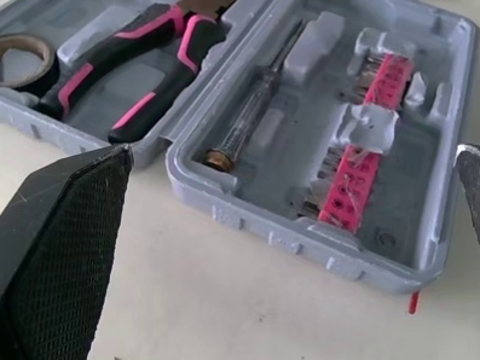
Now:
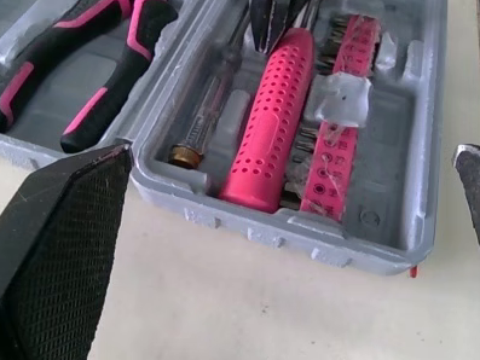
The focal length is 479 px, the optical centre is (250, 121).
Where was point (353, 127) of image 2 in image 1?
[377, 153]
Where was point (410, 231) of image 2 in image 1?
[423, 253]
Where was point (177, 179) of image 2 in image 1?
[209, 178]
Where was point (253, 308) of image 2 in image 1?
[265, 307]
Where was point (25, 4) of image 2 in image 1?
[91, 15]
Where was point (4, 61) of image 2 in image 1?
[67, 60]
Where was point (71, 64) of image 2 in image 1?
[125, 70]
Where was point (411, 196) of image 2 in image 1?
[427, 221]
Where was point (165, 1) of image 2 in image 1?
[215, 24]
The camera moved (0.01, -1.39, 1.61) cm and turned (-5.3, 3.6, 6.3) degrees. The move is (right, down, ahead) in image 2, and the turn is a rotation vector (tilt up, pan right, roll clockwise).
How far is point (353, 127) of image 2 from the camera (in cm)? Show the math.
In image 1: (377, 153)
Lens distortion: small
With the camera's turn undone = (377, 153) rotated by (5.3, -3.6, -6.3) degrees = (346, 96)
Disparity in y = 96 − 127 = -31 px
Pixels from centre = 96 − 121 = -25 px
Depth = (focal length × move down − pixels from centre × move ahead) ÷ disparity = (479 × (-1.39) − (-25) × 1.61) ÷ (-31) = (-665.81 − (-40.25)) ÷ (-31) = -625.56 ÷ (-31) = 20.2 cm
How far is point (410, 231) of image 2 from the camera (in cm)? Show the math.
In image 1: (423, 253)
Lens distortion: small
With the camera's turn undone = (423, 253) rotated by (5.3, -3.6, -6.3) degrees = (397, 187)
Disparity in y = 187 − 231 = -44 px
Pixels from centre = 187 − 121 = 66 px
Depth = (focal length × move down − pixels from centre × move ahead) ÷ disparity = (479 × (-1.39) − 66 × 1.61) ÷ (-44) = (-665.81 − 106.26) ÷ (-44) = -772.07 ÷ (-44) = 17.5 cm
